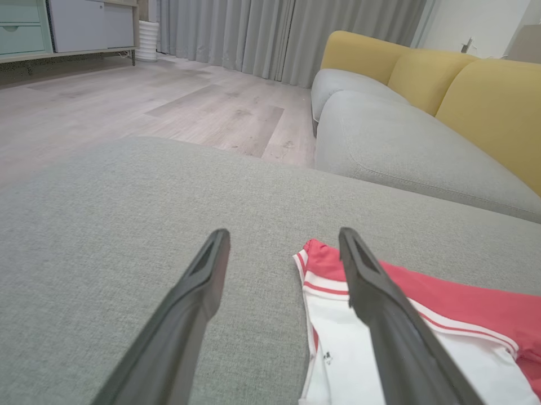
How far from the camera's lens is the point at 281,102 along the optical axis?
2526 millimetres

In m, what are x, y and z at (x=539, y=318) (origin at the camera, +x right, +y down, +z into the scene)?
(0.236, 0.102, 0.217)

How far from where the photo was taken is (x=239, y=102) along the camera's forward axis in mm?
2221

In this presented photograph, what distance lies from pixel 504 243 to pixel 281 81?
3532mm

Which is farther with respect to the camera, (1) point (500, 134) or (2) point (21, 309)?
(1) point (500, 134)

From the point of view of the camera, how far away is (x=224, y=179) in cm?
36.3

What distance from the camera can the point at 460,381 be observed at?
0.051 m

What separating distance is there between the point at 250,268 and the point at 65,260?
0.145 metres

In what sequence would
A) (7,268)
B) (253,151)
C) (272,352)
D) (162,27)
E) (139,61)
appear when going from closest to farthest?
(272,352) → (7,268) → (253,151) → (139,61) → (162,27)

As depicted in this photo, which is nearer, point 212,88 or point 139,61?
point 212,88

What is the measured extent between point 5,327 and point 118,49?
9.122 ft

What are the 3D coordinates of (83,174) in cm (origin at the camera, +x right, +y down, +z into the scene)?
(-22.1, -3.3, 33.2)

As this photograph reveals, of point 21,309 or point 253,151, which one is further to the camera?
point 253,151

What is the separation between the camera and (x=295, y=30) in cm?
320.9

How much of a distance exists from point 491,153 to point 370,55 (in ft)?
6.188

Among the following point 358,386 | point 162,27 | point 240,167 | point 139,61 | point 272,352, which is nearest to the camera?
point 358,386

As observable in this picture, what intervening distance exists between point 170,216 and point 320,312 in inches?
6.74

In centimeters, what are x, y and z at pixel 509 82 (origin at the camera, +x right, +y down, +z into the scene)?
(90.4, -45.6, 98.6)

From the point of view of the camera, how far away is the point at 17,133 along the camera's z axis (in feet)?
3.758

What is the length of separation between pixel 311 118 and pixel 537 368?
2181 mm

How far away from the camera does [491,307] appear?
22.1 cm

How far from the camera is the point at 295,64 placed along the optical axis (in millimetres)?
3387

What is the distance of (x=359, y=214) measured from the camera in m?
0.333
